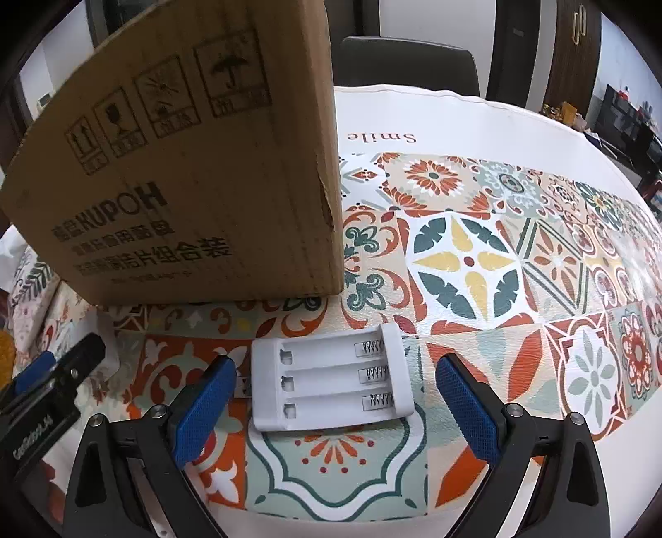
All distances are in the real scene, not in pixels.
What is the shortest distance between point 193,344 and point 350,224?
13.4 cm

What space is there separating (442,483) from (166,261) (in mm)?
177

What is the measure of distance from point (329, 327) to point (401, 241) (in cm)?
7.7

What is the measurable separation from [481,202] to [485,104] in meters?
0.372

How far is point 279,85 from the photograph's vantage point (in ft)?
0.157

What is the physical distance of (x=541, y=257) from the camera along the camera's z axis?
0.499 ft

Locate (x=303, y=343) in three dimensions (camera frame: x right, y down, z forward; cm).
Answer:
(-1.6, 3.0, 12.6)

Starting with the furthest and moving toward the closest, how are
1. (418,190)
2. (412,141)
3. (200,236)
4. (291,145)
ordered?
(412,141) → (418,190) → (200,236) → (291,145)

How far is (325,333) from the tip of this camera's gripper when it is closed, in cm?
1.5

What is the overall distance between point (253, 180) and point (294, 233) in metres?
0.028

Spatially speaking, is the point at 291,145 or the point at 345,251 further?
the point at 345,251

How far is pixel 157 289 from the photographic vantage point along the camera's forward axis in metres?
0.132

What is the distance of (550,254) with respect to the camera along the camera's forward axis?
153 mm

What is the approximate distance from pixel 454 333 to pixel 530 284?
0.076m

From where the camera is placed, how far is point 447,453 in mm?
98

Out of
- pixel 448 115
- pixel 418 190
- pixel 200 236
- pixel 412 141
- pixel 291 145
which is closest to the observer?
pixel 291 145

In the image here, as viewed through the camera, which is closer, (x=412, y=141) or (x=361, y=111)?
(x=412, y=141)

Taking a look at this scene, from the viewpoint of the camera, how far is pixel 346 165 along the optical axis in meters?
0.222

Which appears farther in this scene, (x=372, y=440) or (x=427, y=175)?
(x=427, y=175)

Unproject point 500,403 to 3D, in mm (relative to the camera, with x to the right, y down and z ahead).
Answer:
(59, 42, 69)

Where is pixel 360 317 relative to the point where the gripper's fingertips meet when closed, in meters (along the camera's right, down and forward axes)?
(0.013, -0.018, 0.013)

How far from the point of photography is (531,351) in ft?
0.386

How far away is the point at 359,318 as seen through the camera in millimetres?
142

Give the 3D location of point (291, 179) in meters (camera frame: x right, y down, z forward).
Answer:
(-0.014, -0.033, 0.074)

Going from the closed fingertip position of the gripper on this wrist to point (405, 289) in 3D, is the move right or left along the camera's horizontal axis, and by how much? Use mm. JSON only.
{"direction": "right", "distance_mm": 41}

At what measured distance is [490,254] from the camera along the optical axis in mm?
157

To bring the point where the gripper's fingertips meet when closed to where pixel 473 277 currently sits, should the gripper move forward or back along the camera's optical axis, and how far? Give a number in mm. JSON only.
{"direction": "forward", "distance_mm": 20}
